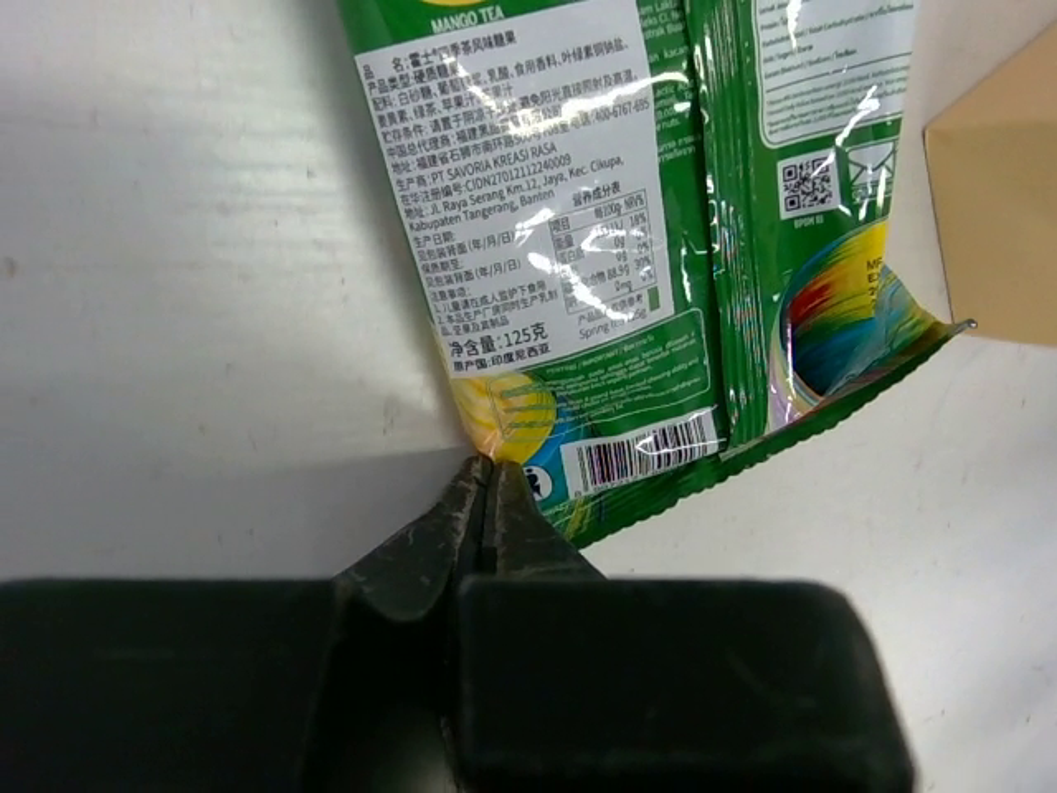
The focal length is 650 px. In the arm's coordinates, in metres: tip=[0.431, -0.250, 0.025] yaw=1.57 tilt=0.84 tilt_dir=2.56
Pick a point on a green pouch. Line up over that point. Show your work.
Green pouch: at (537, 123)
Going straight down, the gripper lands at: (479, 468)
Gap right in the image ≈ -0.006 m (measured parallel to the ground, though from here the point appears right of the landing spot)
Gap up in the image ≈ 0.071 m
Image right, in the arm's axes = (cos(yaw), sin(yaw)) = (cos(1.57), sin(1.57)) = (0.001, 1.000)
Image up, in the arm's axes = (-sin(yaw), cos(yaw)) = (-1.000, 0.001)
Move = gap right * image right + gap up * image up = -0.006 * (0.001, 1.000) + 0.071 * (-1.000, 0.001) = (-0.071, -0.006) m
Target = tip + move = (0.431, -0.250) + (-0.071, -0.006) = (0.360, -0.256) m
Length of the move = sqrt((-0.071)^2 + (-0.006)^2) = 0.071 m
Lined up before moving (within 0.02 m)? 0.071 >= 0.02, so no
